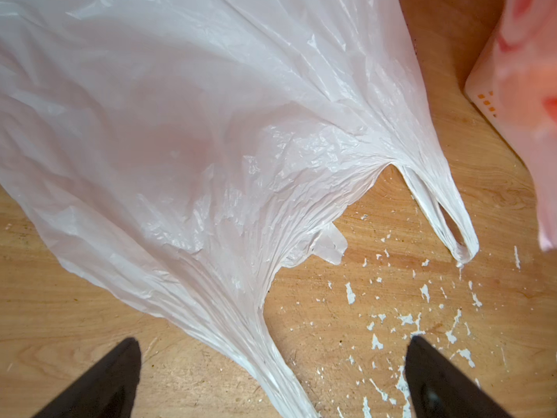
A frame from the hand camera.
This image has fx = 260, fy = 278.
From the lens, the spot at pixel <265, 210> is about 232 millimetres away.
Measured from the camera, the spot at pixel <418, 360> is 90 millimetres away.
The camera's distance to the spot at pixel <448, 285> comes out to 305 millimetres.
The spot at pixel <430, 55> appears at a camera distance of 318 millimetres.
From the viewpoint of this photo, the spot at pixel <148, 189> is 202 millimetres away.
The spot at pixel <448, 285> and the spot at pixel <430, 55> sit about 256 millimetres from each other.
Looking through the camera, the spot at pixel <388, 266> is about 279 millimetres away.
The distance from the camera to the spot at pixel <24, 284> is 180 millimetres.
